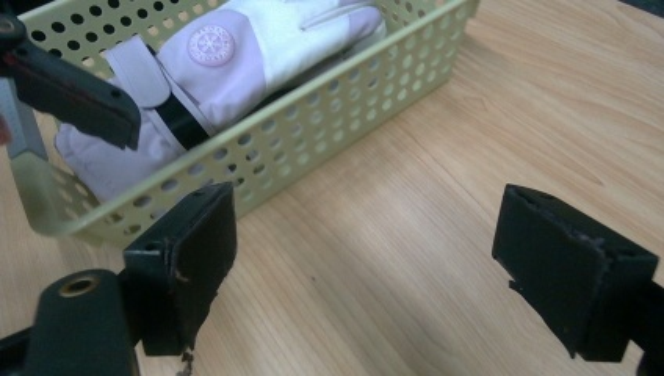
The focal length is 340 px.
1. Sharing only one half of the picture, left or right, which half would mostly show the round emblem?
left
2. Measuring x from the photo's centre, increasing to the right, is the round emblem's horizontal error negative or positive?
negative
